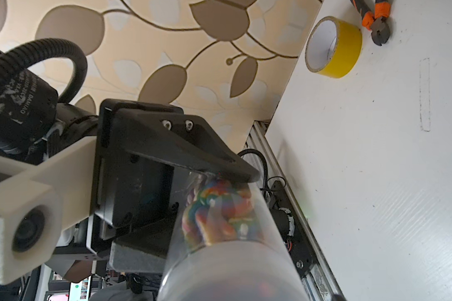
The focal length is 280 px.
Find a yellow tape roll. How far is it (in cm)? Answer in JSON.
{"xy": [332, 50], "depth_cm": 49.4}
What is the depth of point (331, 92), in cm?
51.2
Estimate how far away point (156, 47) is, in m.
0.625
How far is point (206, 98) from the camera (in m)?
0.726
